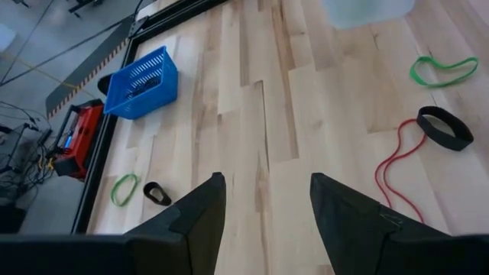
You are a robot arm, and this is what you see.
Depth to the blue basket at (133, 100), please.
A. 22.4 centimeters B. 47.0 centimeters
B
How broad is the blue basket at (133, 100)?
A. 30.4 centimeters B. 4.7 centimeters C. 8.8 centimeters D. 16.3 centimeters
D
